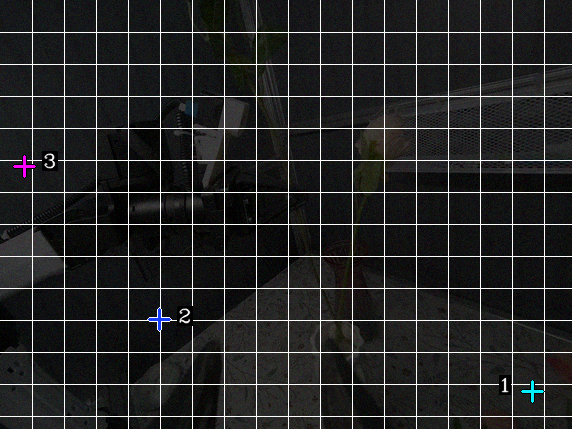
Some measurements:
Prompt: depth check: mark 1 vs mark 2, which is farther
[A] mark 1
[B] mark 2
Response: [B] mark 2

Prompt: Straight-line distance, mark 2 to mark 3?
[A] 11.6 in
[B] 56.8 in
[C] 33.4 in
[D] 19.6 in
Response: [D] 19.6 in

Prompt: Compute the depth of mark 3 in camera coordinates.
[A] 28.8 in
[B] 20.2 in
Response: [B] 20.2 in

